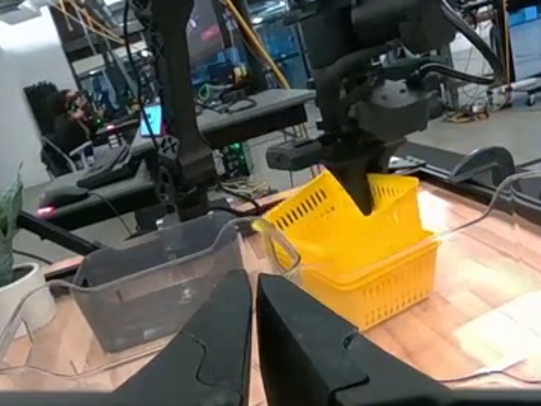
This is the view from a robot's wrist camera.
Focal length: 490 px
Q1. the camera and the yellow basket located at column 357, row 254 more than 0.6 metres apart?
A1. no

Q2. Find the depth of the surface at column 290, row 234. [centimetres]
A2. 49.7 centimetres

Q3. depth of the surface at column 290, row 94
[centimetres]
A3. 132.0 centimetres

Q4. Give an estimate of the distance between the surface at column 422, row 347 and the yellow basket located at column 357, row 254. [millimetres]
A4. 96 millimetres

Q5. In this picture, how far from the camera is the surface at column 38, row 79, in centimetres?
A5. 443.1 centimetres

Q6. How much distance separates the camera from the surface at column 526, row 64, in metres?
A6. 4.161 metres

